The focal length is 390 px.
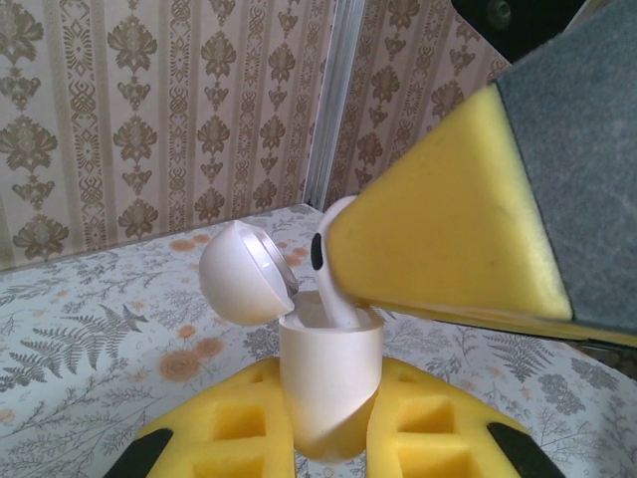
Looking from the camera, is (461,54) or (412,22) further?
(412,22)

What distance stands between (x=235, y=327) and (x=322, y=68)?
0.59 meters

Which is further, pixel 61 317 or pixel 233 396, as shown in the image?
pixel 61 317

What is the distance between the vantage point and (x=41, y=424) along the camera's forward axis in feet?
1.13

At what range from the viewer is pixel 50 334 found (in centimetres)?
43.3

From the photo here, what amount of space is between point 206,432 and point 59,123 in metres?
0.59

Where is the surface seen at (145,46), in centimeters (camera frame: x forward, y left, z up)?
(55.3, 25.4, 27.8)

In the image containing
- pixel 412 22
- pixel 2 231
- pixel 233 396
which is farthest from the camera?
pixel 412 22

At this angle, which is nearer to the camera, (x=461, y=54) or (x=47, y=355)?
(x=47, y=355)

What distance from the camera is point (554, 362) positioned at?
0.56m

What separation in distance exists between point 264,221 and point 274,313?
0.73 metres

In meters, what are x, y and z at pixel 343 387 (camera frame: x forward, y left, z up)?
(0.069, -0.004, -0.026)

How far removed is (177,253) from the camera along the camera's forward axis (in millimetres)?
630

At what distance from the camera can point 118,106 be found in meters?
0.56

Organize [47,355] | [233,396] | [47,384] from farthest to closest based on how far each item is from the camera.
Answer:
[47,355] → [47,384] → [233,396]

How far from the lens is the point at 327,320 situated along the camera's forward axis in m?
0.08

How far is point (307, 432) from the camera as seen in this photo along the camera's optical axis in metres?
0.07

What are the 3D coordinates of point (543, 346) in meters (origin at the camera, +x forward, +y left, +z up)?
(0.589, -0.340, -0.163)

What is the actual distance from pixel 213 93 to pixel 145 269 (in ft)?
1.05

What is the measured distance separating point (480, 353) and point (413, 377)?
0.53 metres

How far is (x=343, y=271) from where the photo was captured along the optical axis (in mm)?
73

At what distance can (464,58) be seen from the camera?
672mm

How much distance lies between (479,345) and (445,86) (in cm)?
45.7
